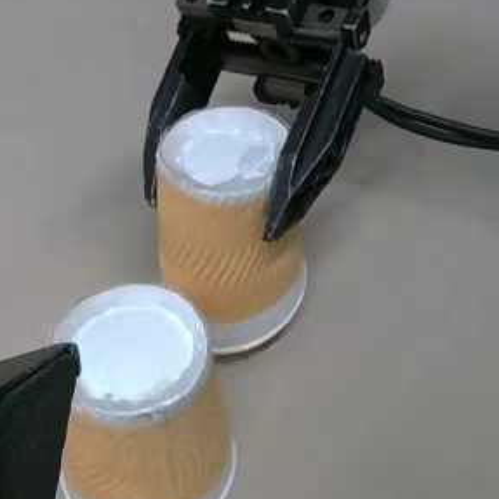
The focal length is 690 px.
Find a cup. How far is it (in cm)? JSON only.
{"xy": [216, 162], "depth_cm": 25.2}
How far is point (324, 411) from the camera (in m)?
0.294
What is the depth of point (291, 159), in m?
0.243
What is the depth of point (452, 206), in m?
0.373
